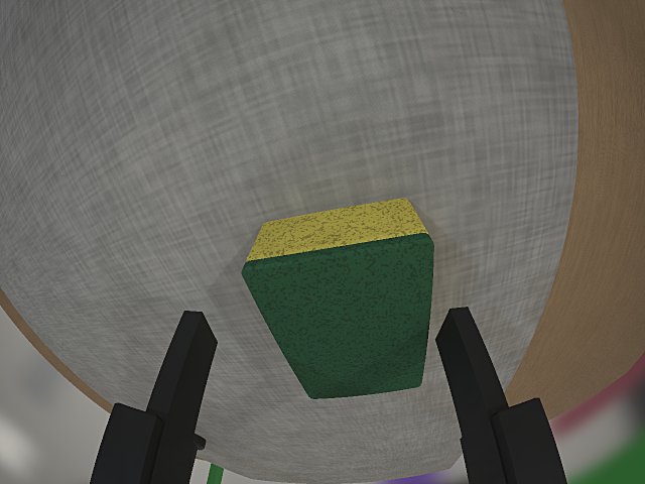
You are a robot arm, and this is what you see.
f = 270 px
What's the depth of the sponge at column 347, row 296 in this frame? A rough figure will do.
101 millimetres.
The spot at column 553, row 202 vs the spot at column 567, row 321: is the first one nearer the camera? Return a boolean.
True
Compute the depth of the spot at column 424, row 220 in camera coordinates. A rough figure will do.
125 millimetres.
